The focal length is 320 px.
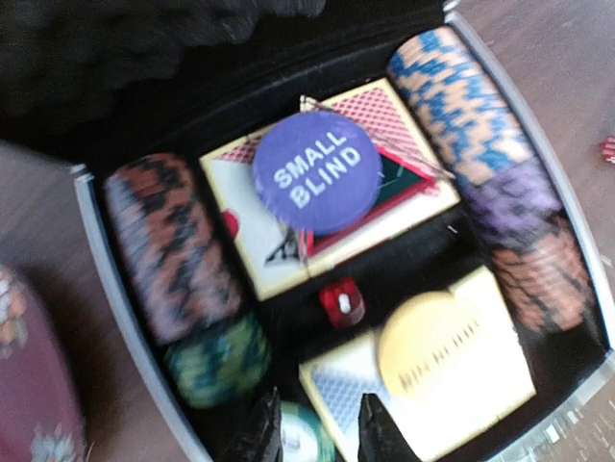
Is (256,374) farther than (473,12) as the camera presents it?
No

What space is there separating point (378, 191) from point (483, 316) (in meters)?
0.07

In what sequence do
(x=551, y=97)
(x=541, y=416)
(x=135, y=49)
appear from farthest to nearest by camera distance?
(x=551, y=97), (x=541, y=416), (x=135, y=49)

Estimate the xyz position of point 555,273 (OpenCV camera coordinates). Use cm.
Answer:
(9.8, 1.3, 10.6)

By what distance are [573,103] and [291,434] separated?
0.863ft

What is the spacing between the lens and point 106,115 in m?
0.11

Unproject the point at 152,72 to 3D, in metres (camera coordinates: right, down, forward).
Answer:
(-0.066, -0.068, 0.107)

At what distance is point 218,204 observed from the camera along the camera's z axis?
12.8cm

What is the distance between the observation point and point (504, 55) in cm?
16.5

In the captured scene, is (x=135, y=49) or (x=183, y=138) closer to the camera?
(x=135, y=49)

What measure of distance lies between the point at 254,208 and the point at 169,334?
0.191 ft

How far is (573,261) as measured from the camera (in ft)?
0.35

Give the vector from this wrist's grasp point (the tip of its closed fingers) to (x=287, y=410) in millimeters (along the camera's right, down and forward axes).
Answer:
(-13, 18, 29)

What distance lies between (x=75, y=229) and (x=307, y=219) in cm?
14.2

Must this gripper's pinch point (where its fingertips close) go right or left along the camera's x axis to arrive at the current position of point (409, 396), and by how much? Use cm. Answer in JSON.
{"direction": "right", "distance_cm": 3.6}

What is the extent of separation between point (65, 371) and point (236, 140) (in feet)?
0.48

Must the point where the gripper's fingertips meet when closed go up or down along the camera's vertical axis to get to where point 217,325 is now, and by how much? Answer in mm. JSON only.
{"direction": "up", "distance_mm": 23}

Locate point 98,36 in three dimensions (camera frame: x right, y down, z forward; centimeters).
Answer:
(-7.0, -6.5, 7.3)

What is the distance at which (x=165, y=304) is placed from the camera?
0.344 feet

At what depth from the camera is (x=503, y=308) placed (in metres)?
0.12

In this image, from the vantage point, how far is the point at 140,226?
108mm

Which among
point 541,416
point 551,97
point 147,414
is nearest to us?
point 541,416

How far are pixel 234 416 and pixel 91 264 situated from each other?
0.11 meters

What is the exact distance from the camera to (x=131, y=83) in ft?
0.35

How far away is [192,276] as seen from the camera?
108 mm

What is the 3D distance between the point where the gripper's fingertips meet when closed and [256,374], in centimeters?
2.8

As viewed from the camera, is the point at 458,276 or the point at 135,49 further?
the point at 458,276
